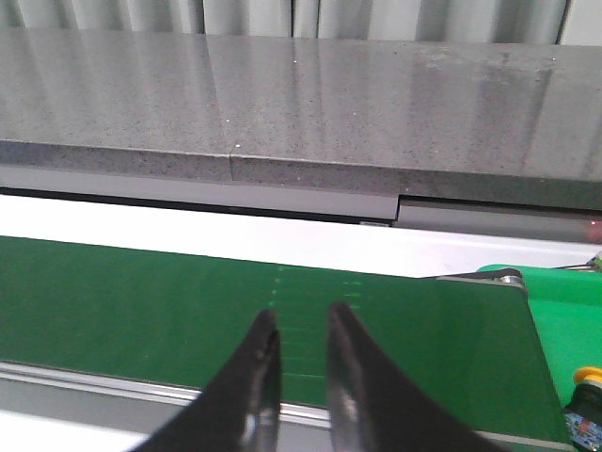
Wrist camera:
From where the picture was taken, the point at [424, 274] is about 55 cm away.
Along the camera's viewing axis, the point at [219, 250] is 59 cm out.
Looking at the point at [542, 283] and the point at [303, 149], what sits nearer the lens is the point at [542, 283].
